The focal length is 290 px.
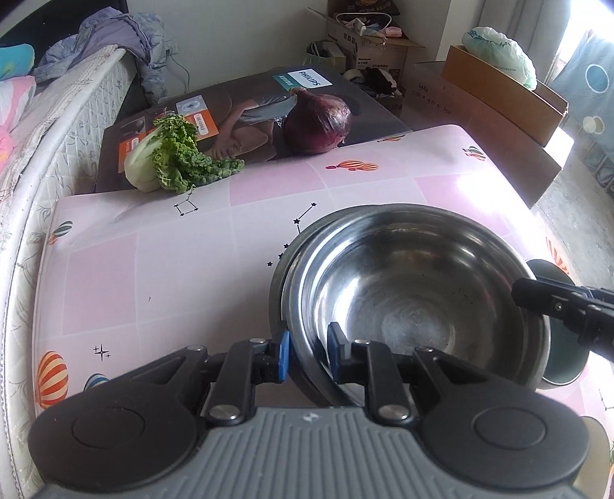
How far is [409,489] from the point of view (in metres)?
0.037

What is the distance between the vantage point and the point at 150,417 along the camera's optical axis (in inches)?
2.11

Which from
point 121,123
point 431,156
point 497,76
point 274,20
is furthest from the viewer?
point 274,20

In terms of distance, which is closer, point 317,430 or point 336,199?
point 317,430

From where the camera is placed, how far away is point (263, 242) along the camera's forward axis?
261 millimetres

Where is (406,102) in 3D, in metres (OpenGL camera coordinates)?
(0.342, 0.564, -0.857)

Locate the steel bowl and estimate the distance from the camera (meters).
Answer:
(418, 303), 0.188 meters

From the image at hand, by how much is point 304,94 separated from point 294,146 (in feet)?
0.253

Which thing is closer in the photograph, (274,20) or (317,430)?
(317,430)

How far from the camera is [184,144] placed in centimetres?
32.0

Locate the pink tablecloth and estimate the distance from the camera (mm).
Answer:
(161, 261), 249 mm

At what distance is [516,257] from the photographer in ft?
0.541

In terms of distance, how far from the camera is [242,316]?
227 millimetres

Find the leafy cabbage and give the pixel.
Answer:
[173,157]

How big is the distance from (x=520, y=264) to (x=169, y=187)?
1.207 ft

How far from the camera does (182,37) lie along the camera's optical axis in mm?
1026

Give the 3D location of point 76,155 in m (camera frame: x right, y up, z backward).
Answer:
(-0.572, 0.263, -0.490)

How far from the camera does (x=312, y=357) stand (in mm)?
141

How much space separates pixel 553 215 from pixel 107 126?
186.9 cm

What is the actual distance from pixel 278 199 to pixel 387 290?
154mm
